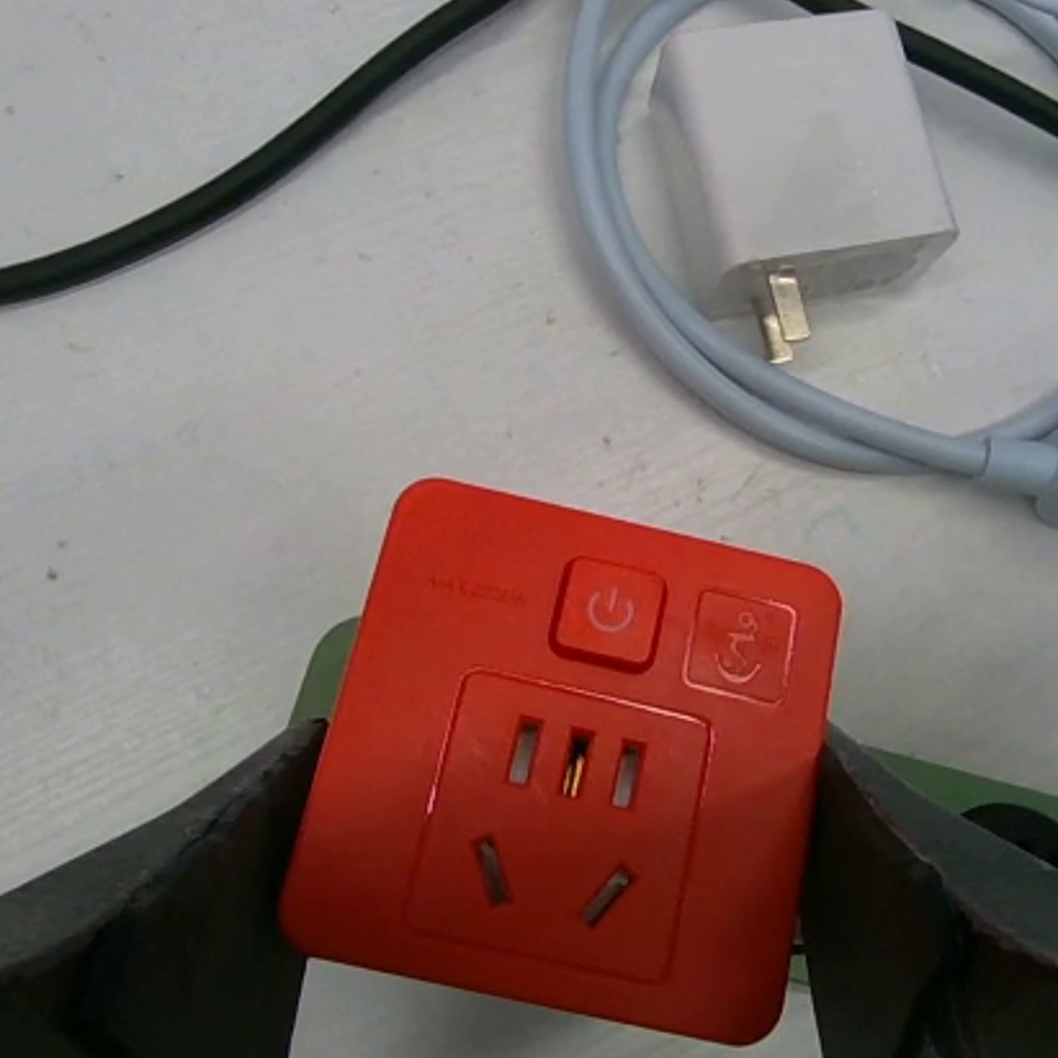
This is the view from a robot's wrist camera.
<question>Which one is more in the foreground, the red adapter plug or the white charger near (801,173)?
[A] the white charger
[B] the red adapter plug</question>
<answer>B</answer>
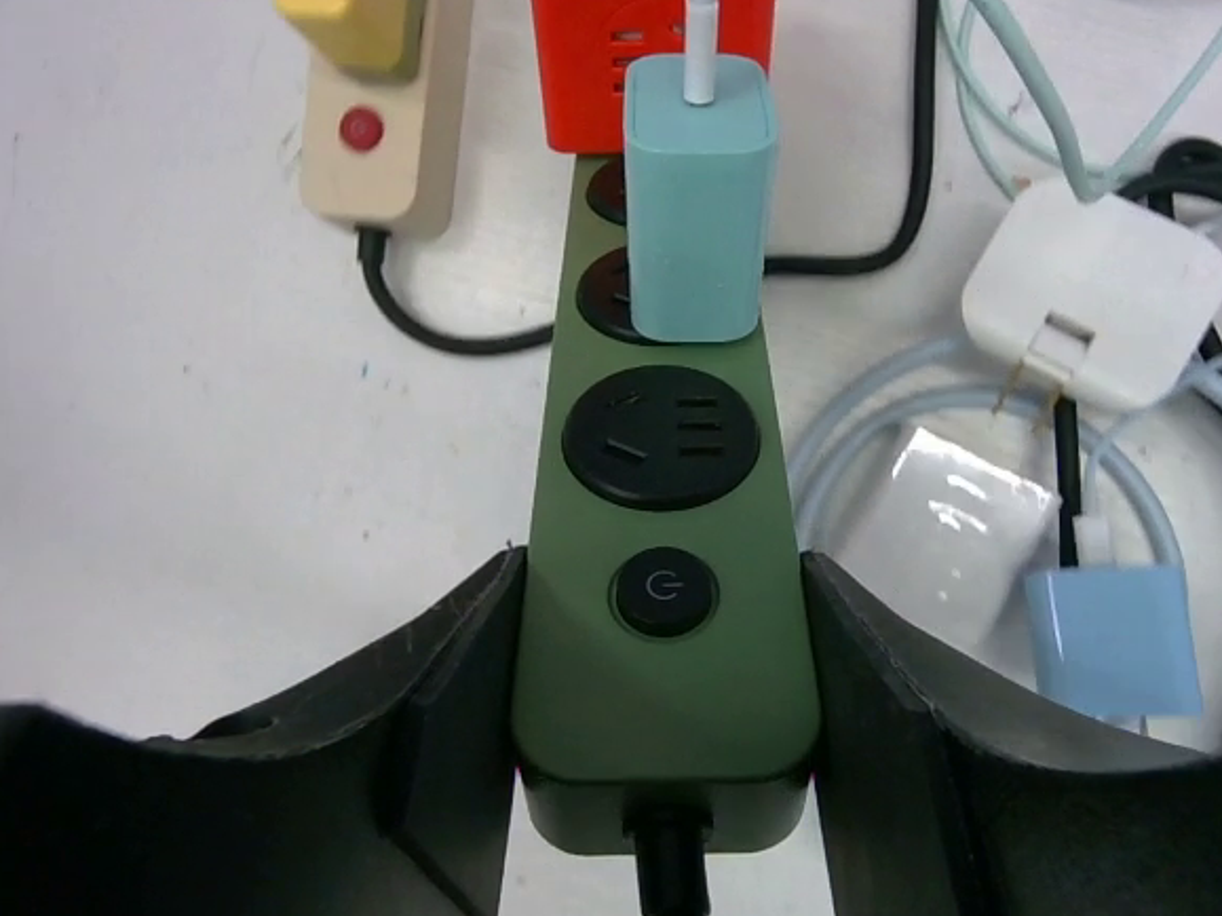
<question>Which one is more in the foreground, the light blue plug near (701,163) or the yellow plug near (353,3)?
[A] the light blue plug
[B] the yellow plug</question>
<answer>A</answer>
